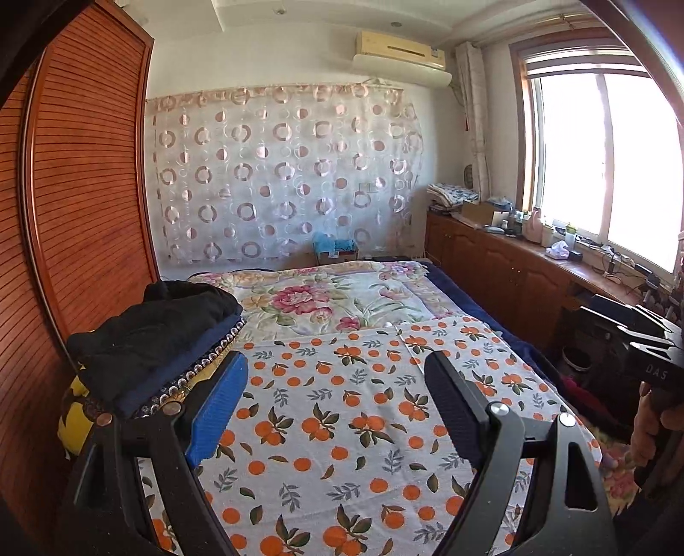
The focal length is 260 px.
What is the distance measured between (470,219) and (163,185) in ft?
7.90

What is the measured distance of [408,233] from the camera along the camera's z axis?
2241mm

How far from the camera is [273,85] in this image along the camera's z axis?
5.127 feet

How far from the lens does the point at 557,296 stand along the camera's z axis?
3.384 ft

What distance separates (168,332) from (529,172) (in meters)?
2.23

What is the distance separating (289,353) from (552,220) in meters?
1.86

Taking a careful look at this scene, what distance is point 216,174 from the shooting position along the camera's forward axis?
1.76 m

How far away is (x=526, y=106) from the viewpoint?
1.21 metres

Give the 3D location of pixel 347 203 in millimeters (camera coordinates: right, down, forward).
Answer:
(96, -686, 2070)

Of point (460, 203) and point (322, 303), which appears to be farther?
point (460, 203)

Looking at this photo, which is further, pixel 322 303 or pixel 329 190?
pixel 329 190

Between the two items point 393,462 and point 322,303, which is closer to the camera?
point 393,462

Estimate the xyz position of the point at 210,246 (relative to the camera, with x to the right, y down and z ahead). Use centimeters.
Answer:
(-102.4, -33.6, 198.4)

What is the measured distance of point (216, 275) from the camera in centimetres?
140.3

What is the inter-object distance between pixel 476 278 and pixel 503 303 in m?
0.30

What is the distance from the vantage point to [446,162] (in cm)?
205.1

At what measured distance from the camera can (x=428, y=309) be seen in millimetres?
1100

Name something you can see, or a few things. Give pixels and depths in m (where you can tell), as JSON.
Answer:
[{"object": "wooden wardrobe", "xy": [86, 192]}, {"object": "bed", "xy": [449, 294], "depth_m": 1.231}, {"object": "orange-print cloth", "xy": [342, 427], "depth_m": 0.308}]
